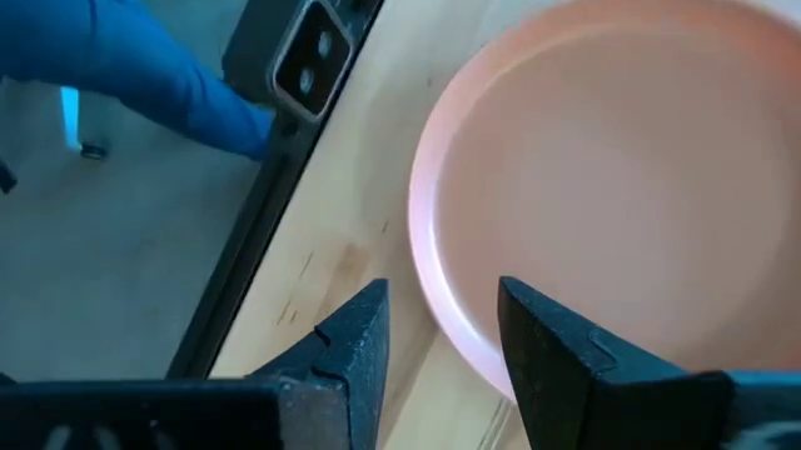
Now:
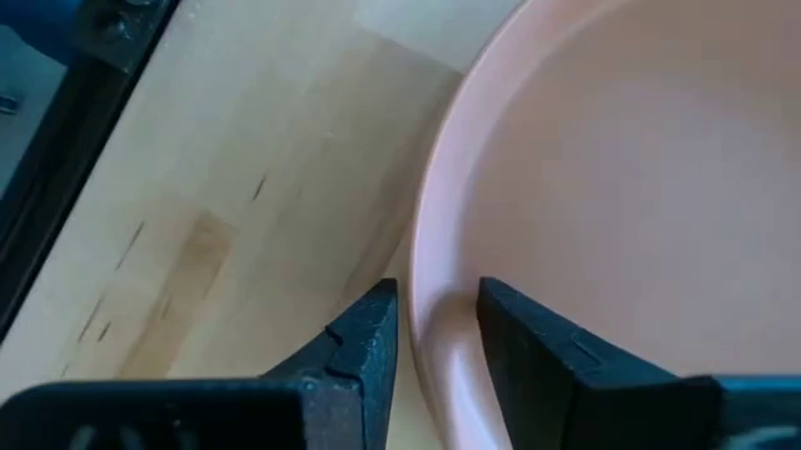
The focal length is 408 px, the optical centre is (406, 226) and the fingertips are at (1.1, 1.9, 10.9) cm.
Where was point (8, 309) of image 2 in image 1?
[236, 305]
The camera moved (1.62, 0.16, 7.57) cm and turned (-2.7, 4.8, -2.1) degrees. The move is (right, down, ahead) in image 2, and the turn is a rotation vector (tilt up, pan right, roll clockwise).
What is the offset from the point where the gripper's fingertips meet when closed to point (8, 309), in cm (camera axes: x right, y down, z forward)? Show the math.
Match in image 1: (236, 305)
Lens distortion: small
Without the rotation = (236, 305) rotated by (2.7, -4.8, 2.1) degrees = (193, 281)
Shift in x = 193 − 8 = 185 px
Pixels from centre = 193 − 406 = -213 px
Depth = (focal length × move right − pixels from centre × move ahead) ÷ shift = (408 × 1.62 − (-213) × 7.57) ÷ 185 = (660.96 − (-1612.41)) ÷ 185 = 2273.37 ÷ 185 = 12.3 cm
Right of the camera ≈ -12.2 cm
Down from the camera ≈ 2.5 cm
Offset = (right, down, depth) − fingertips = (-12.2, 2.5, 12.3) − (1.1, 1.9, 10.9) = (-13.3, 0.6, 1.4) cm
Between the fingers? no
